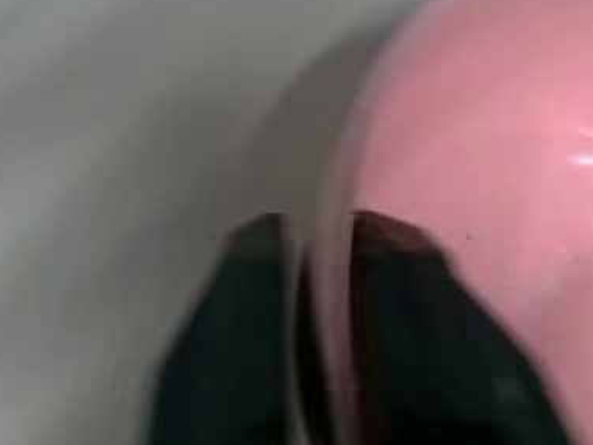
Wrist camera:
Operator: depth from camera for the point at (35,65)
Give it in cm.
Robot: The depth is 12.4 cm.
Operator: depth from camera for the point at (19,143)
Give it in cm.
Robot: The depth is 11.9 cm.
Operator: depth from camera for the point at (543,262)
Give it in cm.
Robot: The depth is 13.4 cm.
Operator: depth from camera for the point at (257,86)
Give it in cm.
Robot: The depth is 14.2 cm.
